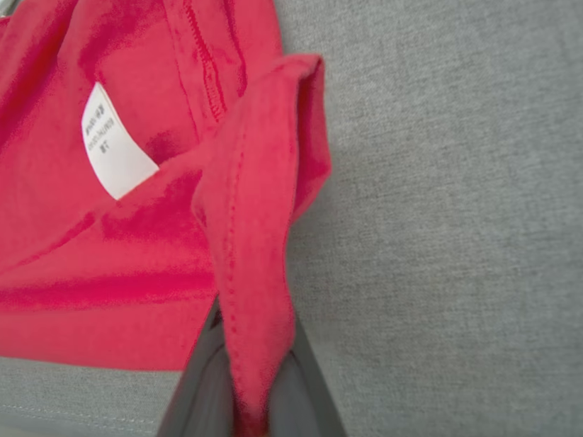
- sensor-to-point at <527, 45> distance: 123 mm
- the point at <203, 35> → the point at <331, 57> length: 57 mm
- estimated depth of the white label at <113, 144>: 160 mm
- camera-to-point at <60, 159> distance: 186 mm
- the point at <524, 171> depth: 114 mm
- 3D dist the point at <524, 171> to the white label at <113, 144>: 163 mm
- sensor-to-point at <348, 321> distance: 121 mm
